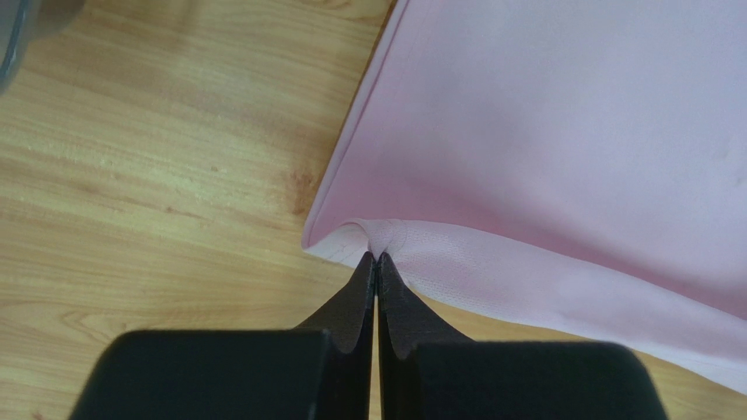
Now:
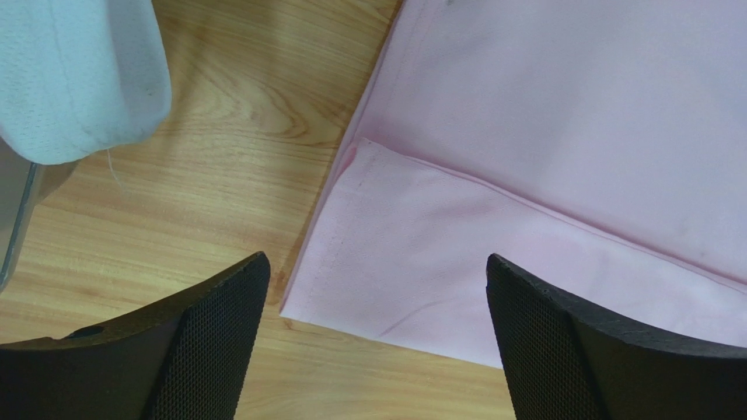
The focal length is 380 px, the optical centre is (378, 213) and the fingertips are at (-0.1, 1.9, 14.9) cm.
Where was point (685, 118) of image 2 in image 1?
out of view
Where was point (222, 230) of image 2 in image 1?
[246, 118]
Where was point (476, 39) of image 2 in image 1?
out of view
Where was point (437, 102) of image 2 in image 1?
out of view
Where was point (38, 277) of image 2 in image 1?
[27, 166]
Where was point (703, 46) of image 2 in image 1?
out of view
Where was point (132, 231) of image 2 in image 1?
[142, 113]
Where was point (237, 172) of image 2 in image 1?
[268, 47]
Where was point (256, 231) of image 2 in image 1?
[284, 122]
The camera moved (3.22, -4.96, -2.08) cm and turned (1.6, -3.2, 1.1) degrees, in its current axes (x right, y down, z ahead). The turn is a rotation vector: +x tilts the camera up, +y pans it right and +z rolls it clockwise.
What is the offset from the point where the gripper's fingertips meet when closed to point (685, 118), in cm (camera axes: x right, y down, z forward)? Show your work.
Match in image 1: out of view, so can't triangulate
Estimated depth: about 22.2 cm
Right of the camera: about 18.2 cm
Down from the camera: about -5.7 cm
Offset = (right, down, depth) - fingertips = (18.2, -5.7, 22.2) - (-0.1, 1.9, 14.9) = (18.3, -7.6, 7.3) cm
Is that point where the fingertips would close? no
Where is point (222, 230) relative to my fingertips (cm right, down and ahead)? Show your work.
Match in image 1: (246, 118)
Lens distortion: small
Without the rotation = (246, 118) rotated by (-1.6, 3.2, -1.1) degrees = (268, 133)
Parallax in y = 133 - 230 = -97 px
Pixels from centre = 133 - 213 = -80 px
Depth = (focal length * move down - pixels from centre * move ahead) / parallax = (380 * (-4.96) - (-80) * (-2.08)) / (-97) = (-1884.8 - 166.4) / (-97) = -2051.2 / (-97) = 21.1 cm
Right of the camera = (x - centre x) * depth / focal length = (222 - 378) * 21.1 / 380 = -8.7 cm
Down from the camera = (y - centre y) * depth / focal length = (230 - 213) * 21.1 / 380 = 0.9 cm
Offset = (right, down, depth) - fingertips = (-8.7, 0.9, 21.1) - (-0.1, 1.9, 14.9) = (-8.6, -1.0, 6.2) cm
Is that point where the fingertips would close? no
